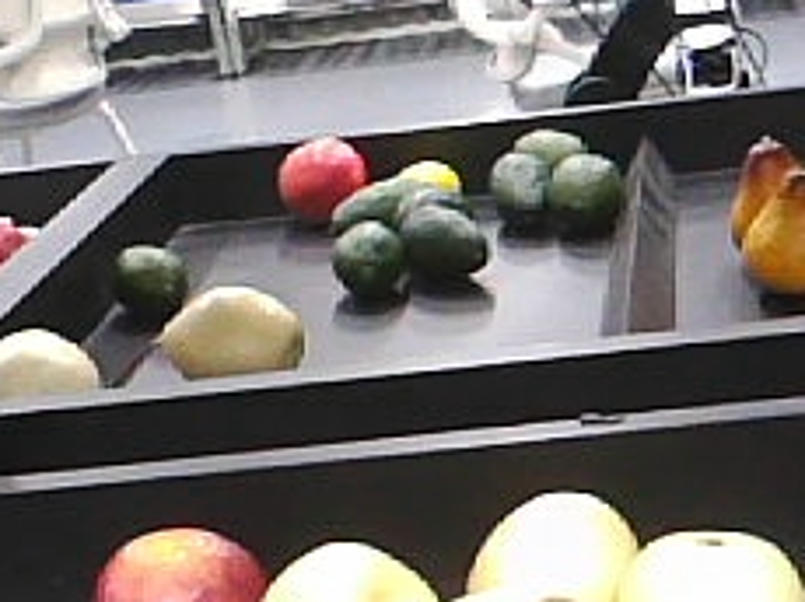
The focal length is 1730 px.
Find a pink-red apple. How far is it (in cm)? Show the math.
Position in the image: (327, 169)
Opposite edges: (289, 207), (346, 145)
Span in pixels = √((346 - 289)² + (207 - 145)²) = 84 px
Physical span ≈ 7.6 cm
Depth = focal length × physical span / span in pixels = 1730 × 7.6 / 84 = 156.5 cm
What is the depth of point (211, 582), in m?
0.745
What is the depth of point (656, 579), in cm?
68.3
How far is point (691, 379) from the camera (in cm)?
93.0
